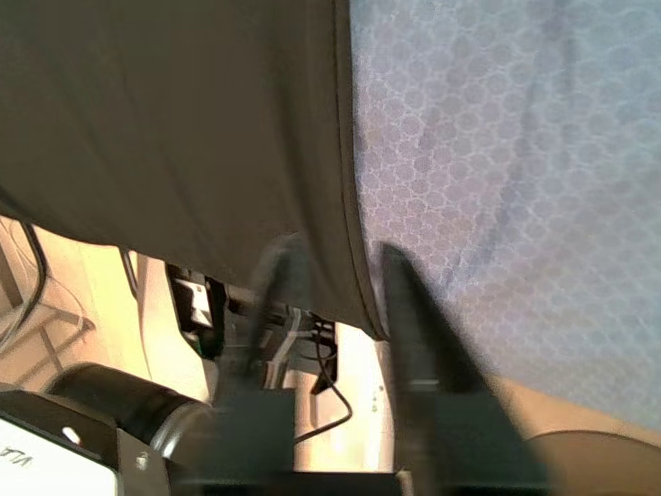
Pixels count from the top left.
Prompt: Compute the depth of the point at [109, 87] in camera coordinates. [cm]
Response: Roughly 20.2 cm.

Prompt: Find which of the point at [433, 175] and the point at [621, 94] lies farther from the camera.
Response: The more distant is the point at [433, 175].

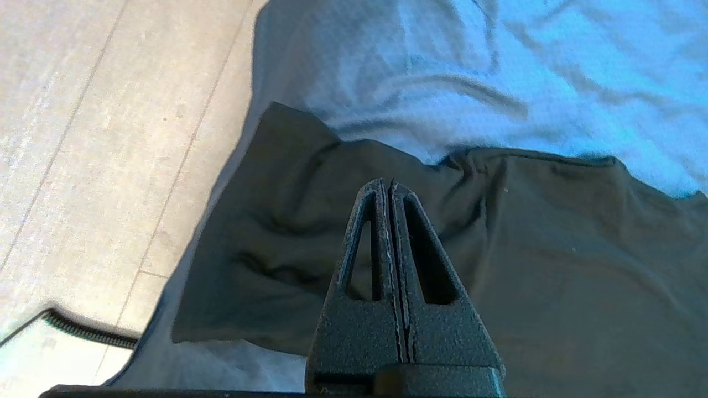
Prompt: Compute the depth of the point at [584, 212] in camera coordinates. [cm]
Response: Roughly 33.2 cm.

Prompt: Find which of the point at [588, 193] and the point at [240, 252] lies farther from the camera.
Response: The more distant is the point at [588, 193].

